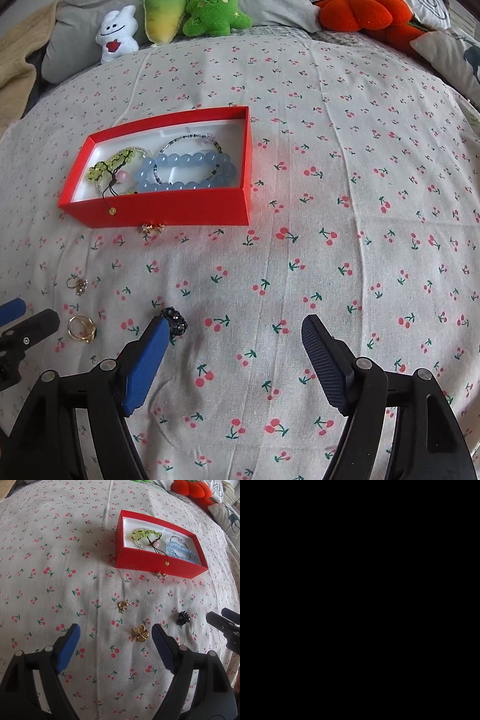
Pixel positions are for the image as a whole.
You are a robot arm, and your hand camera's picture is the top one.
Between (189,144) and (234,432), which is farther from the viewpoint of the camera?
(189,144)

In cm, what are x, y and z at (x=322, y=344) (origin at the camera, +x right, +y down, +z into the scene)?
(3.5, 4.3, 8.3)

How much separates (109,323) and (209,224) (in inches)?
4.92

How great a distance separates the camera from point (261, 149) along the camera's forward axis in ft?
0.73

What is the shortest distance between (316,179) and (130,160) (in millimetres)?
173

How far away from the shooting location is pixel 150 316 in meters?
0.17

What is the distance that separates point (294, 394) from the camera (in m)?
0.13

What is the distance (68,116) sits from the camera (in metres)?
0.30

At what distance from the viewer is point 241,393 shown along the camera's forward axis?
5.23 inches

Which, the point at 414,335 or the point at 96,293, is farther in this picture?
the point at 96,293

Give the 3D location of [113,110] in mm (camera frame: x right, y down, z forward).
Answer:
(-207, -223, 293)

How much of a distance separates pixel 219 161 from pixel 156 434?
220 mm

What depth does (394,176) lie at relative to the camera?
0.653ft

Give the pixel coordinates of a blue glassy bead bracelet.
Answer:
(186, 170)

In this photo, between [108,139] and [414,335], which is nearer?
[414,335]

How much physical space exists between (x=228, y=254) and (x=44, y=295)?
0.21 metres

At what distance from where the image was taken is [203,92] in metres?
0.26

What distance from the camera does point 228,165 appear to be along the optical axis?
0.556 ft
